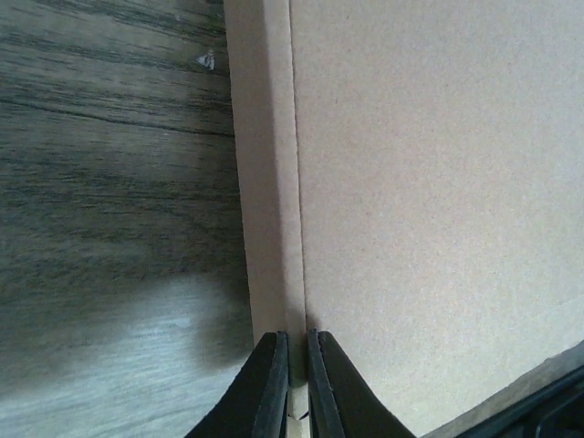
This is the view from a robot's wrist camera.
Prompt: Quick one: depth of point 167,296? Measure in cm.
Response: About 11.7 cm

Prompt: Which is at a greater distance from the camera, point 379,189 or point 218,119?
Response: Point 218,119

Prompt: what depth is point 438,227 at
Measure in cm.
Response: About 10.8 cm

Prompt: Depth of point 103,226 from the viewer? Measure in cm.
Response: About 10.3 cm

